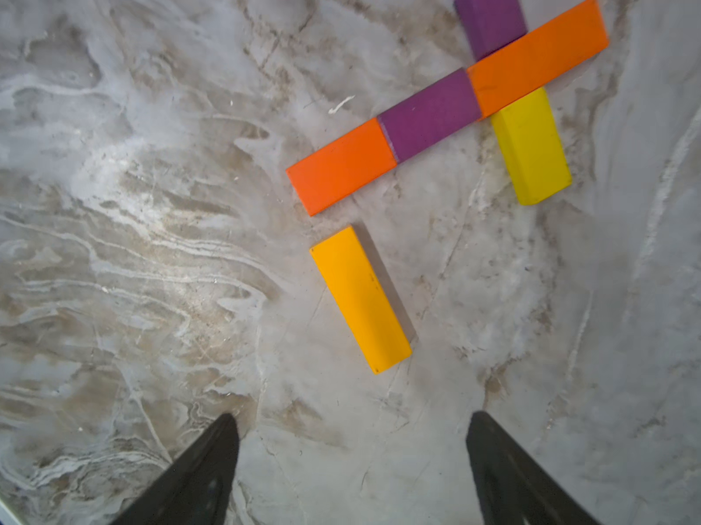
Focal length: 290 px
Guess how far point <451, 326> is from the lens. Around 21.3 cm
Give an estimate of the distance between point <253, 332> and point <170, 442>. Around 9.3 cm
Find the distance between point <170, 442> and the camera. Around 20.4 cm
Point <593, 84> is further than point <86, 84> by how much? Around 3.0 cm
